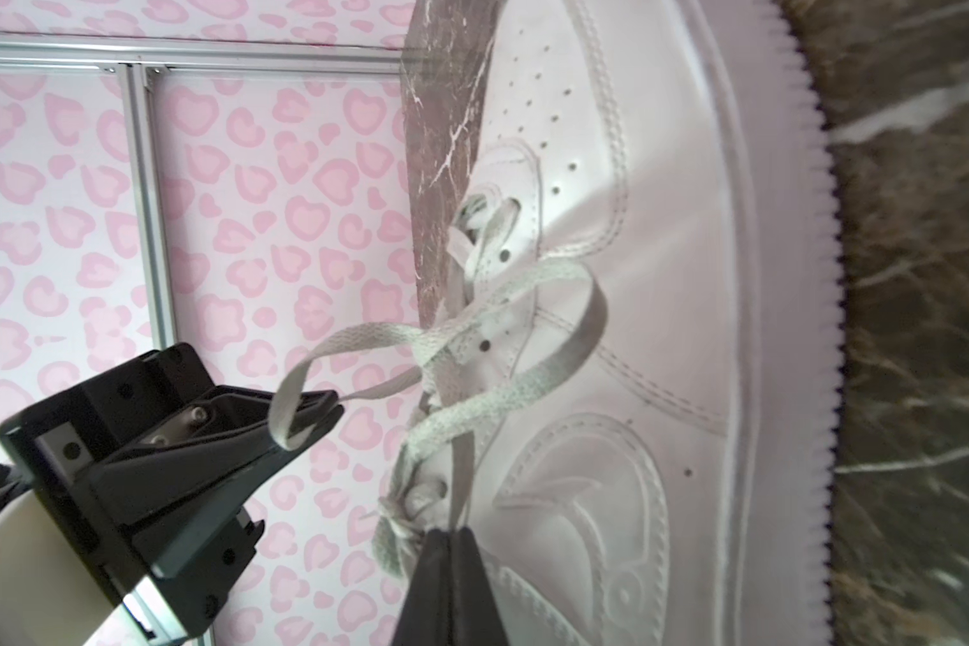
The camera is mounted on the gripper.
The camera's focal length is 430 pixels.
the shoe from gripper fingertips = 6.0 centimeters
